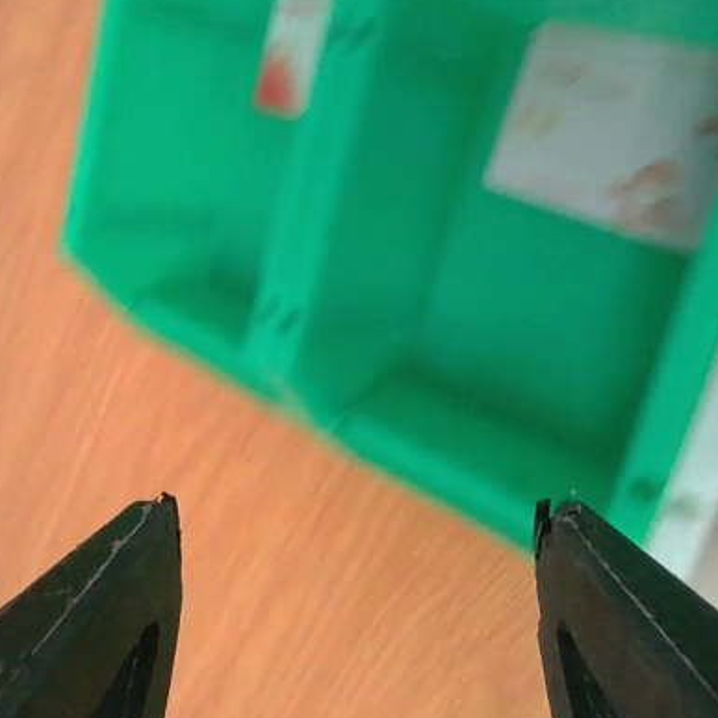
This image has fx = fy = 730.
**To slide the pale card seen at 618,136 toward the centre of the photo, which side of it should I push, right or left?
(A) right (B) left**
A

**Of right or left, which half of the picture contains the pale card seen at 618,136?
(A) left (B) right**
B

